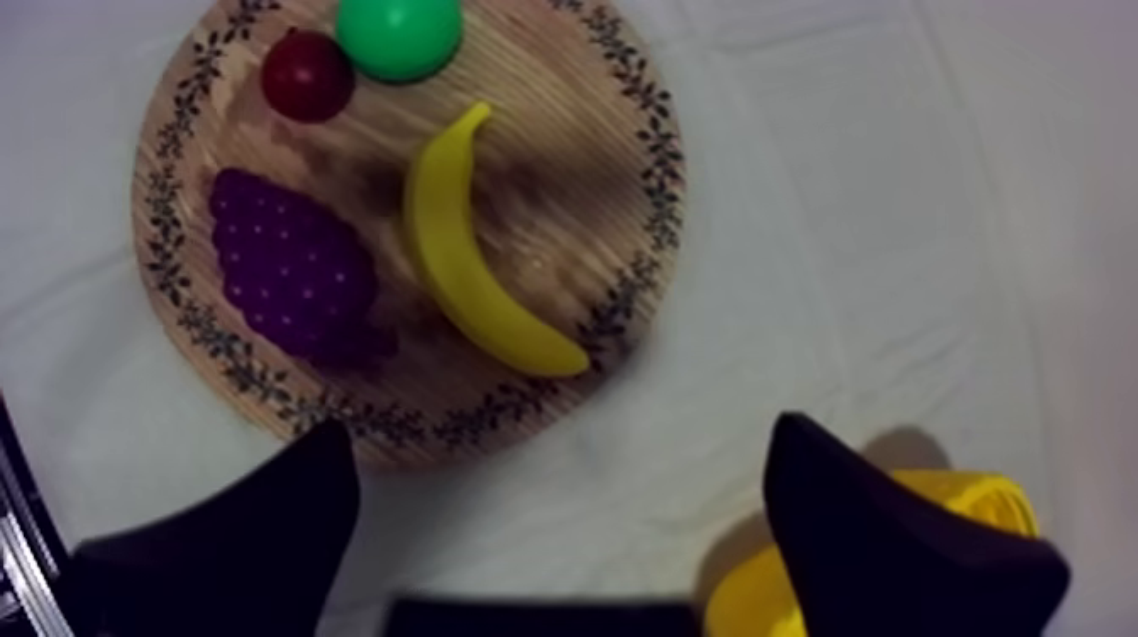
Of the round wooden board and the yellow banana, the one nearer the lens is the yellow banana.
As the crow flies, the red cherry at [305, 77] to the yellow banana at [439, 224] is 0.100 m.
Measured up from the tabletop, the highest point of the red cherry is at 0.041 m.
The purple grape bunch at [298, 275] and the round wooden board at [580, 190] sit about 0.154 m from each other.
